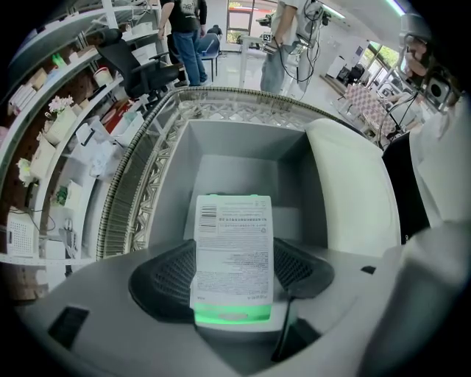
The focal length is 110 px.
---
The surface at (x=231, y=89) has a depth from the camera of 22 cm.
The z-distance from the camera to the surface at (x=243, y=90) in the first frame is 22 cm.
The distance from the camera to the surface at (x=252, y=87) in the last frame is 147 cm.
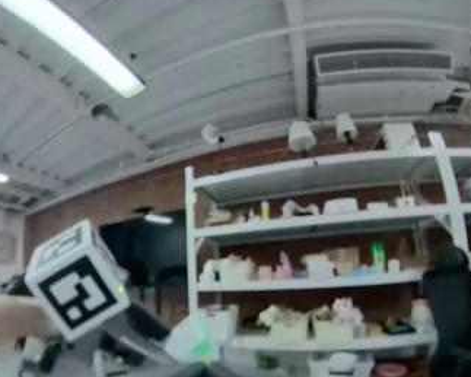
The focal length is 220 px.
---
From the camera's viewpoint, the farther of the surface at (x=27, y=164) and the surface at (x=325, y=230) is the surface at (x=27, y=164).
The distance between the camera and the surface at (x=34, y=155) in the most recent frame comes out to 257 cm.
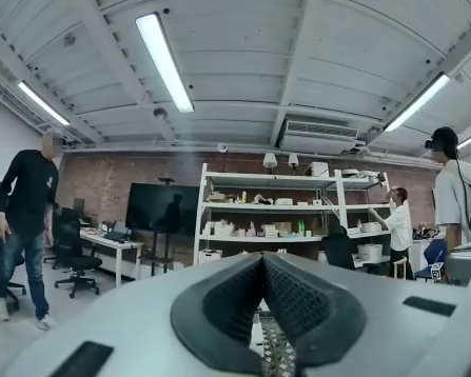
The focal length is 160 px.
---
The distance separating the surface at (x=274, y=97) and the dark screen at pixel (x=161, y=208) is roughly 229 cm.
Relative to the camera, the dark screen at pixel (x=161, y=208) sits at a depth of 235 cm.
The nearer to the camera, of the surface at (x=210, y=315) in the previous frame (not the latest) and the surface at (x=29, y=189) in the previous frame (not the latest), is the surface at (x=210, y=315) in the previous frame (not the latest).
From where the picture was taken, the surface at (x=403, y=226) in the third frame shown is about 132 cm away.
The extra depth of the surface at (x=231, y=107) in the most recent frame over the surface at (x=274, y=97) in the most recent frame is 33 cm.
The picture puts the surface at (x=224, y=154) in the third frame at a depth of 300 cm.
